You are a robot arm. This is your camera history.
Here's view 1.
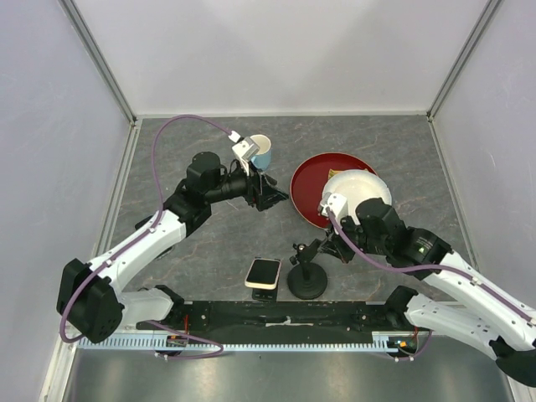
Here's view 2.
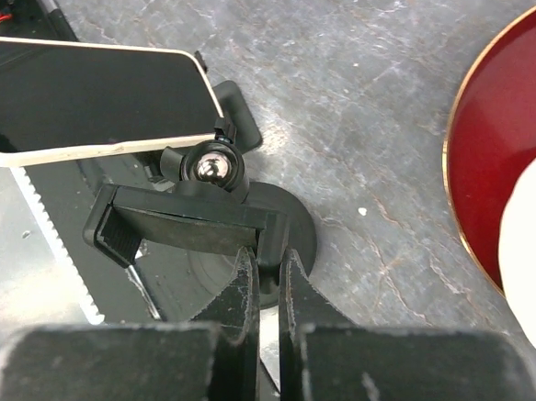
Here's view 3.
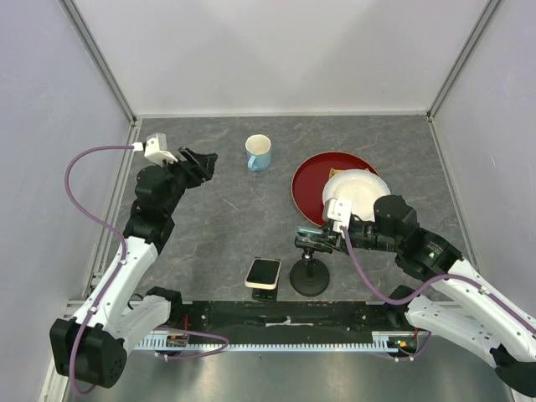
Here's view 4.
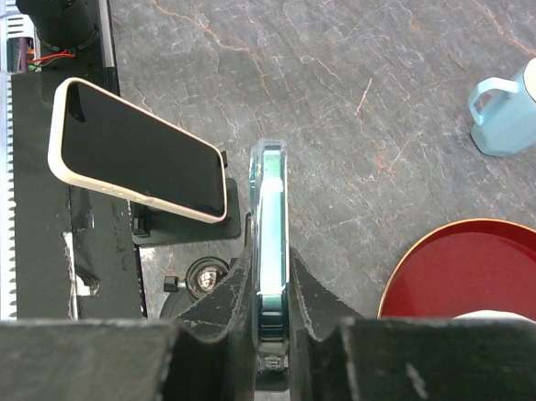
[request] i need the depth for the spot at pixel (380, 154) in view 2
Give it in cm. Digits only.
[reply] 32.3
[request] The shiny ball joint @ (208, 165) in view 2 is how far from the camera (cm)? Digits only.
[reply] 15.4
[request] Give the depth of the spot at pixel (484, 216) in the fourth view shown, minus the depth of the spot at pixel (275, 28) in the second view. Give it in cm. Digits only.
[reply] 9.3
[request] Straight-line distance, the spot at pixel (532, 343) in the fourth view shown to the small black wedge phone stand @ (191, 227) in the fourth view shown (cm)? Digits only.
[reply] 37.3
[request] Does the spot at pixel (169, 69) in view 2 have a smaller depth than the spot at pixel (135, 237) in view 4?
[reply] Yes
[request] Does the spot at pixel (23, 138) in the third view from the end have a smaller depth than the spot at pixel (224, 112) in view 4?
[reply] Yes
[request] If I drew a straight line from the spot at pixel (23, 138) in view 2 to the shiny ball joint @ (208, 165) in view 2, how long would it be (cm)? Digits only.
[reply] 10.7
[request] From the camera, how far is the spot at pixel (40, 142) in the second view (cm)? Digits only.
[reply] 19.0
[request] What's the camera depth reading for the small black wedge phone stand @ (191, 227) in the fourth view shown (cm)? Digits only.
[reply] 39.0
